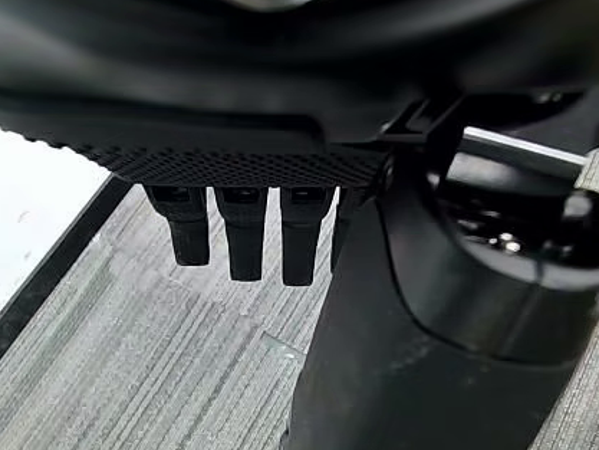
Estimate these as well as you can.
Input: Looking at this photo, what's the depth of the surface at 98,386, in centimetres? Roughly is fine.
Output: Close to 55 centimetres.
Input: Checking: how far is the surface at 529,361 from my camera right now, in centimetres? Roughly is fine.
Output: It's 6 centimetres away.
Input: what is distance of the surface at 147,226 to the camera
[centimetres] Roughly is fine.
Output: 64 centimetres.
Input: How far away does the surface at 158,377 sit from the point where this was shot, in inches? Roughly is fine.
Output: The camera is 21 inches from the surface at 158,377.
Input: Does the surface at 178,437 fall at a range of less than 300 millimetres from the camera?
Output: no
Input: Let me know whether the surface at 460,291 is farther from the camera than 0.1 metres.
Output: no
